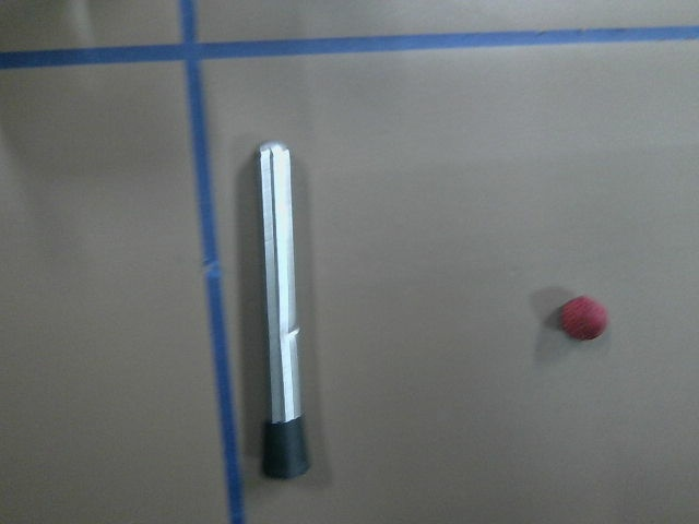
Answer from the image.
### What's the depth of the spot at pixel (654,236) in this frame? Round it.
Around 15 inches.

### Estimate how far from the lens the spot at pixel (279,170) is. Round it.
Around 12 inches.

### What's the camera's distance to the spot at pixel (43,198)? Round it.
Around 12 inches.

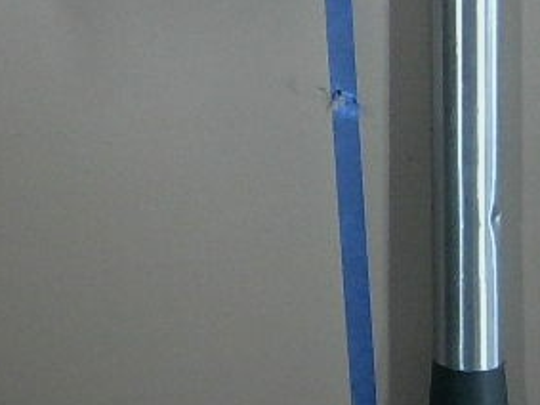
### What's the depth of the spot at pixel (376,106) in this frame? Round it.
Around 13 inches.

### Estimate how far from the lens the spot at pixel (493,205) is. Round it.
Around 13 inches.

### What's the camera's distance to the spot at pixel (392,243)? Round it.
Around 14 inches.

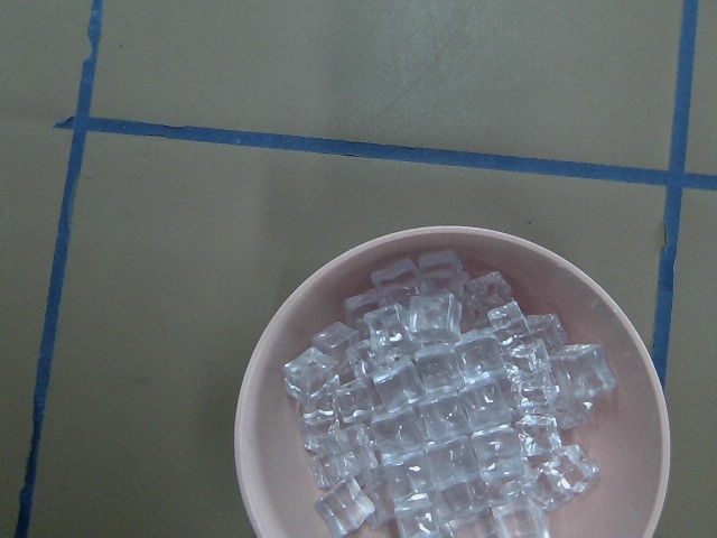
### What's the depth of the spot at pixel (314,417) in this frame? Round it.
Around 12 inches.

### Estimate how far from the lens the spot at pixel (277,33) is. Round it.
Around 14 inches.

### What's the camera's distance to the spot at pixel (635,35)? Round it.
Around 13 inches.

